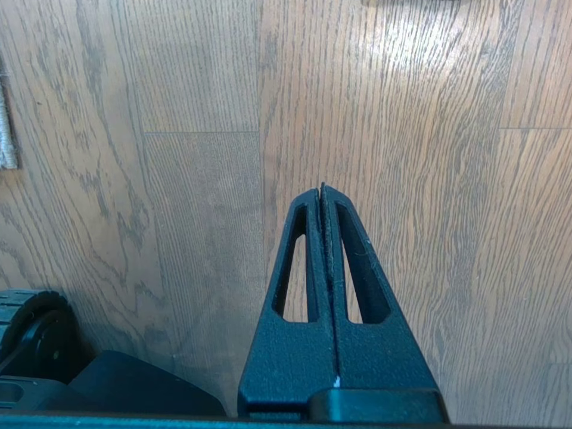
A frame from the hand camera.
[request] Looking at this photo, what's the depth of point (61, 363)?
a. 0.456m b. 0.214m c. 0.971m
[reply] a
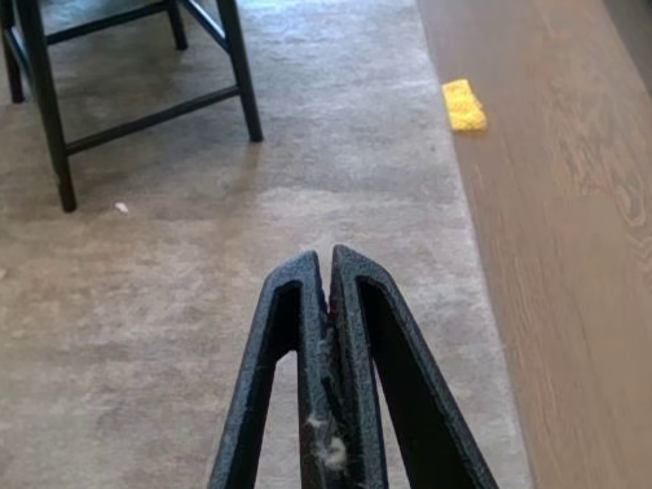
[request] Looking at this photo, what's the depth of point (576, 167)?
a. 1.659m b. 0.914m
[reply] a
